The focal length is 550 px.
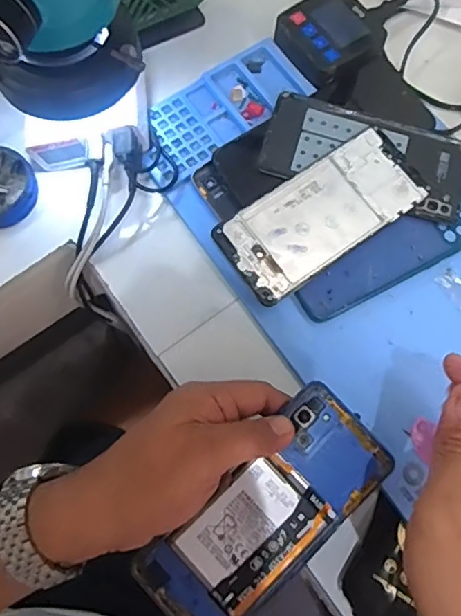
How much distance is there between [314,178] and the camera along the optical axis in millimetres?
406

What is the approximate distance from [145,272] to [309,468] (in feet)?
0.602

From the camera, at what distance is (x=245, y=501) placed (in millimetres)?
332

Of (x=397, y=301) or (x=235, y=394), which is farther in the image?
(x=397, y=301)

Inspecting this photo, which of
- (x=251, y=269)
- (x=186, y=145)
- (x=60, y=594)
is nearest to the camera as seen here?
(x=251, y=269)

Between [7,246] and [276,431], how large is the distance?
0.813ft

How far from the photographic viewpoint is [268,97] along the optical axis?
0.444 metres

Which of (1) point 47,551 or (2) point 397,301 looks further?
(2) point 397,301

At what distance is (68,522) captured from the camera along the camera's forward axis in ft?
0.969

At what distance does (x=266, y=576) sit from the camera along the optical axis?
0.327 meters

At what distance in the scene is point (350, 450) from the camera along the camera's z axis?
33.9 cm

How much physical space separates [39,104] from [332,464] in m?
0.288

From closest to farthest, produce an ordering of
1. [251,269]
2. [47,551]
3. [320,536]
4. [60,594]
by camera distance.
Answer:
[47,551] → [320,536] → [251,269] → [60,594]

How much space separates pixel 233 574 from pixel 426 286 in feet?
0.769

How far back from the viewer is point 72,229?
42.2cm

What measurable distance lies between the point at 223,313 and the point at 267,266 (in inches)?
1.92

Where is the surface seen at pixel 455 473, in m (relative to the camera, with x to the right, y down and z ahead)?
(0.102, 0.075, 0.252)

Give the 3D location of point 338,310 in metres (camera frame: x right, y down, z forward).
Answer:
(0.077, 0.002, 0.396)

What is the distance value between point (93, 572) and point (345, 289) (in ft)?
1.256

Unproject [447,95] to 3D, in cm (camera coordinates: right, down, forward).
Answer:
(18.3, -17.9, 45.8)

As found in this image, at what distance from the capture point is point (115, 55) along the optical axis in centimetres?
32.6

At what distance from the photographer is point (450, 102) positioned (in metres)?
0.457
